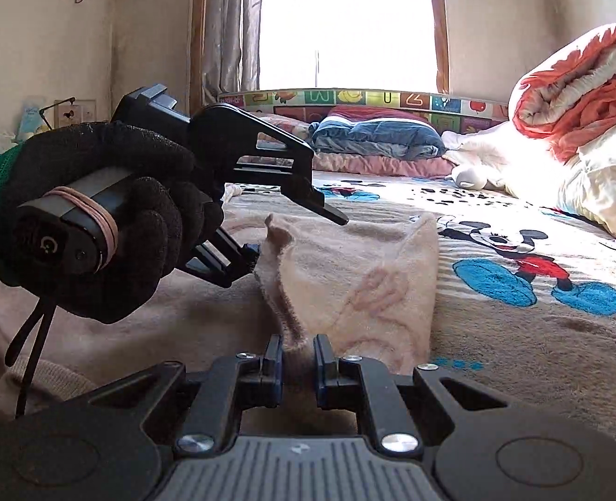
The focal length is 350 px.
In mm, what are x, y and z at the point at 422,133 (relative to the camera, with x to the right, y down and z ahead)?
(469, -478, 1310)

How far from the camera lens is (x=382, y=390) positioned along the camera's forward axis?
0.076 metres

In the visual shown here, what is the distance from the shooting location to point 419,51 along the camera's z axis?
1.594 meters

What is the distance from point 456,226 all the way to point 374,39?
156.9 cm

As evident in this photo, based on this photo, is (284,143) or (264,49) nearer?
(284,143)

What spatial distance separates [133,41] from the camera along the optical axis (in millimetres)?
1925

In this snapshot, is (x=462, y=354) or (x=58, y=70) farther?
(x=58, y=70)

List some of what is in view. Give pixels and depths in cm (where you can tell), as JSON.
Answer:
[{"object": "cartoon-mouse sheet", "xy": [535, 272], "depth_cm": 34.3}, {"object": "rolled orange quilt", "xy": [591, 85]}]

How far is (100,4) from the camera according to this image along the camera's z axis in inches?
67.12

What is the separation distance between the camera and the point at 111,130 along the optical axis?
14.4cm

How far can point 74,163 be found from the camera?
0.131m

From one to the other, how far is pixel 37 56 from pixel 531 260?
7.990 feet

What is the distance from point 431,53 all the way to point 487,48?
32.6 cm

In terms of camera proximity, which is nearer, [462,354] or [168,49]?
[462,354]

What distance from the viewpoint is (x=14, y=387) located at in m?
0.150

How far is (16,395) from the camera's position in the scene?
149 mm

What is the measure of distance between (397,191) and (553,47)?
1.598 metres

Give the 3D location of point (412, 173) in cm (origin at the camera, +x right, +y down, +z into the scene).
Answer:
(40.6, -29.8, 128.2)
